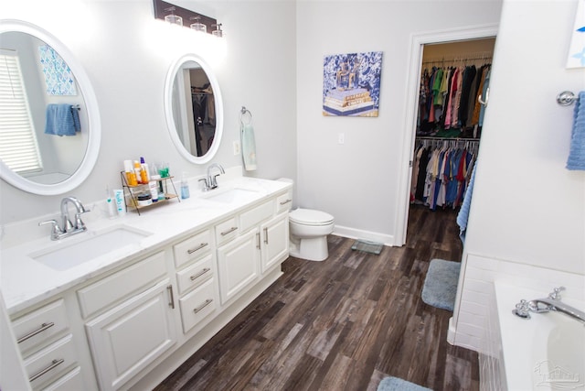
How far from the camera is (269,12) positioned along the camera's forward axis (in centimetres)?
288

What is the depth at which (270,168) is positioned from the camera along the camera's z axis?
3.21 metres

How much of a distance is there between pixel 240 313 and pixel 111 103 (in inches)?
63.6

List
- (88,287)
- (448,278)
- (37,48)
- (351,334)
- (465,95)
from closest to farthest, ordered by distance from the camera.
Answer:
(88,287) < (37,48) < (351,334) < (448,278) < (465,95)

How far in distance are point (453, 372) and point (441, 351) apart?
0.16 meters

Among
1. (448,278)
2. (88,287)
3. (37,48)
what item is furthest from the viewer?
(448,278)

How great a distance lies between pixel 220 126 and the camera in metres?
2.52

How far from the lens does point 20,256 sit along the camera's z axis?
53.1 inches

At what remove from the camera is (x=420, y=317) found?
2240 millimetres

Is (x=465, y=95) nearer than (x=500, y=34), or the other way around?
(x=500, y=34)

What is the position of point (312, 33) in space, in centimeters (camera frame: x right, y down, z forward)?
(21, -171, 329)

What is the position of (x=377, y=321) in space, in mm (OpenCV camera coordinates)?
(605, 893, 2205)

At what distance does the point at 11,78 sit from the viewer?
4.66 feet

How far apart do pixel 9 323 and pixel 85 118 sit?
1.38 m

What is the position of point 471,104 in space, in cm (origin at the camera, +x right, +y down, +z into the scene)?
(226, -114, 394)

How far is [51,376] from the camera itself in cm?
117

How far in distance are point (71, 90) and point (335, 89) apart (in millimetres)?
2381

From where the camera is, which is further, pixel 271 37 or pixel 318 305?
pixel 271 37

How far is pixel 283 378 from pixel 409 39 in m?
2.91

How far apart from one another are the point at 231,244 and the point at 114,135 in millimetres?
944

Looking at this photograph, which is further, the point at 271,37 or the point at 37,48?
the point at 271,37

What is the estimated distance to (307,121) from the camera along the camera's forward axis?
11.6 ft

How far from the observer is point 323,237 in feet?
9.95
